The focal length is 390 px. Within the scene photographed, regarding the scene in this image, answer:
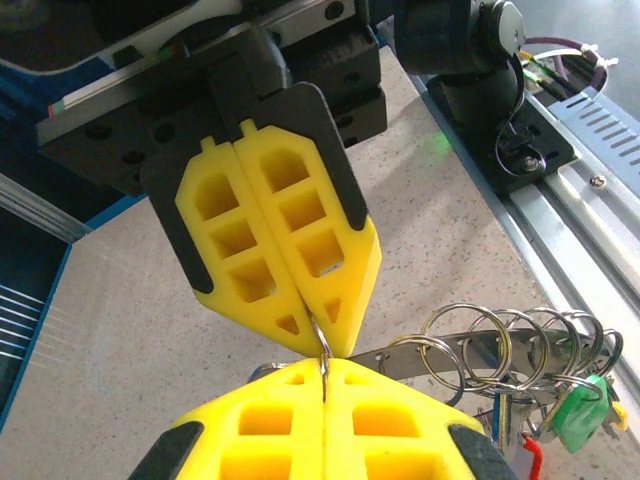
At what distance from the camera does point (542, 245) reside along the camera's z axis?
0.298m

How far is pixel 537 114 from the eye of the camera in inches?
13.91

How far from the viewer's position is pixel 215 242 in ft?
0.329

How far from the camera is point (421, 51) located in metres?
0.311

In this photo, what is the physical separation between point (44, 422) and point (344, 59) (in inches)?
23.97

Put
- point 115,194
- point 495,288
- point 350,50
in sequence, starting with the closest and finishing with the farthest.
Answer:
point 350,50, point 495,288, point 115,194

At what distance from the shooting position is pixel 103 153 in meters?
0.113

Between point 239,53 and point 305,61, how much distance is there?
0.101ft

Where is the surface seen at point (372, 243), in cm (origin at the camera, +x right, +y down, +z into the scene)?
(1.3, 0.1, 9.7)

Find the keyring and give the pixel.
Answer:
(404, 356)

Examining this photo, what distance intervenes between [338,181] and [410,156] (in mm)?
348

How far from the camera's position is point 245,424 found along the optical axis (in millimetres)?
70

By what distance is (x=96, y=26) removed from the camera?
8.1 cm

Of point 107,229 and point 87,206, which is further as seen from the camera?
point 87,206

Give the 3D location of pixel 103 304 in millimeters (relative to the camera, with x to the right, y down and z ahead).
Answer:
(-330, 99, 590)

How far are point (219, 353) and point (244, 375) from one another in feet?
0.158

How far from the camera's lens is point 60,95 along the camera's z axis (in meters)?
0.631

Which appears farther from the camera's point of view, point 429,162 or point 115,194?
point 115,194
